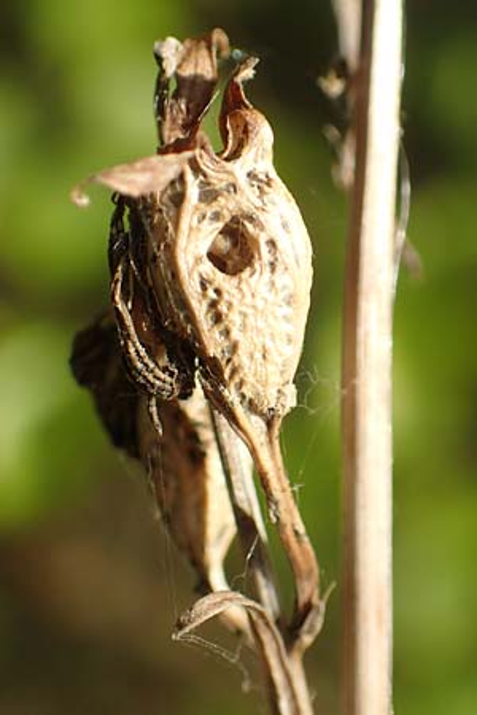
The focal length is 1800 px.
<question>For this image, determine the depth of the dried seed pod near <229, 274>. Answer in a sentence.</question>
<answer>It's 5.5 cm away.</answer>
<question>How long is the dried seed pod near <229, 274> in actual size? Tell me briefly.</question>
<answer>Around 1.9 cm, longest side.</answer>
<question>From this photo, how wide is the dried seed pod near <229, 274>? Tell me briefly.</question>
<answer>0.5 cm</answer>
